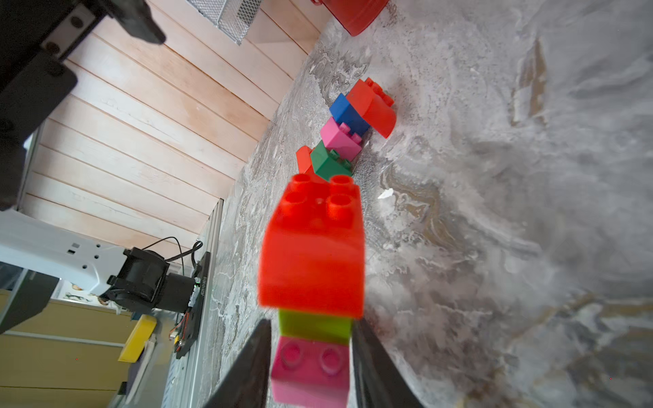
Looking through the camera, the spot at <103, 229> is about 66.3 centimetres away.
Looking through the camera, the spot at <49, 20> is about 12.0 centimetres away.
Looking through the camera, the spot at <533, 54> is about 12.4 centimetres away.
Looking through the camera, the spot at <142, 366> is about 53.7 centimetres away.
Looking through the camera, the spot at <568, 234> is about 8.7 centimetres away.
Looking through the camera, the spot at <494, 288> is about 9.8 centimetres away.
